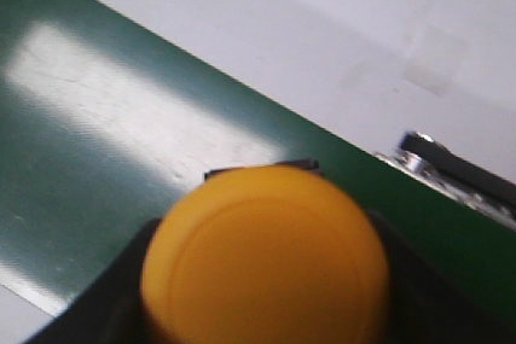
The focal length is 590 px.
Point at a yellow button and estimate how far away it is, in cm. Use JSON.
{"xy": [265, 283], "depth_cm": 8.3}
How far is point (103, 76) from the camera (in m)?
0.316
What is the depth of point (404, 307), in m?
0.081
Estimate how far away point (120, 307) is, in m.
0.081
